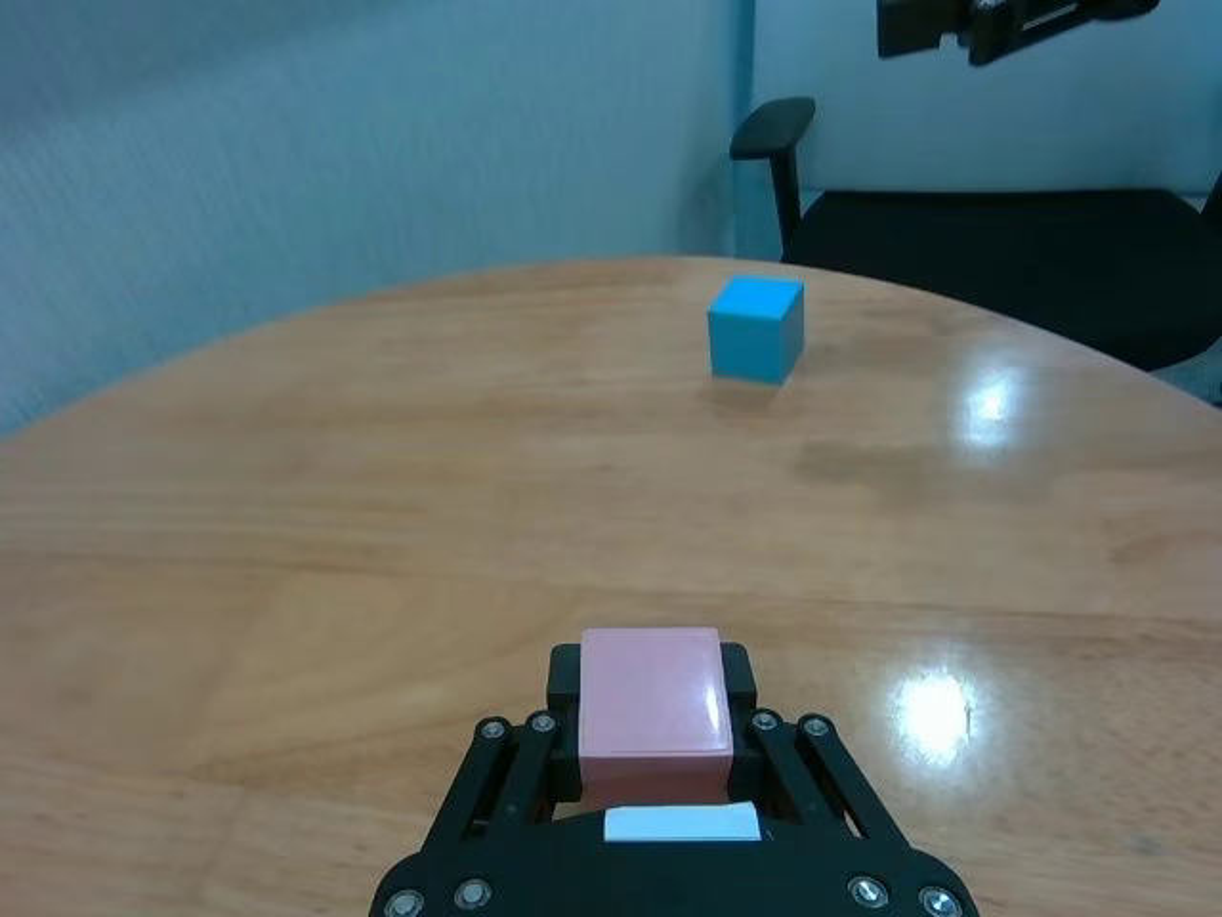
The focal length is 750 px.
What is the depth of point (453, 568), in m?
0.249
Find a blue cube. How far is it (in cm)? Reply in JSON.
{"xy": [757, 323], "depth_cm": 28.4}
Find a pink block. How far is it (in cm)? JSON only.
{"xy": [655, 744], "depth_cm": 14.0}
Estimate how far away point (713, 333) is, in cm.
29.6
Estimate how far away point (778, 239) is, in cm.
129.8
